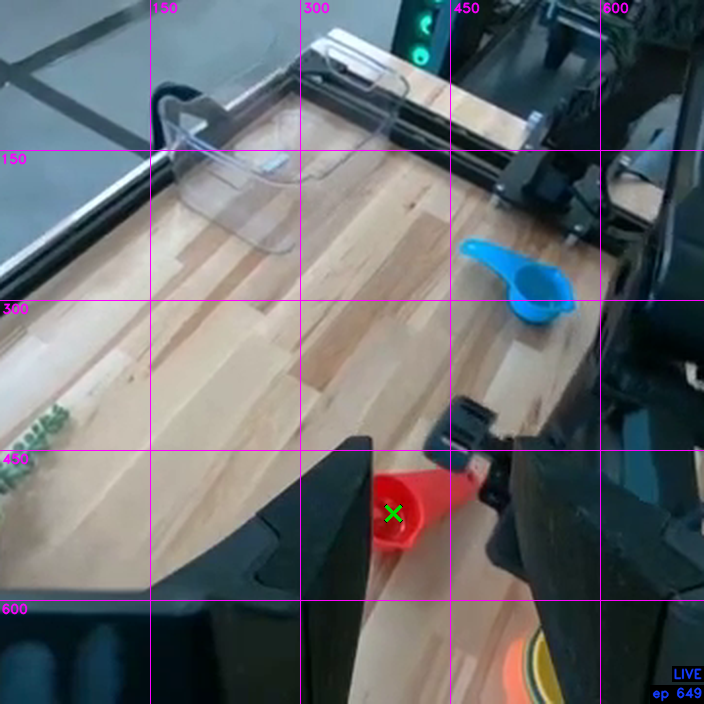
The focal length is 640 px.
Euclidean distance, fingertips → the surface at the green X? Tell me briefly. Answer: My estimate: 42.6 cm.
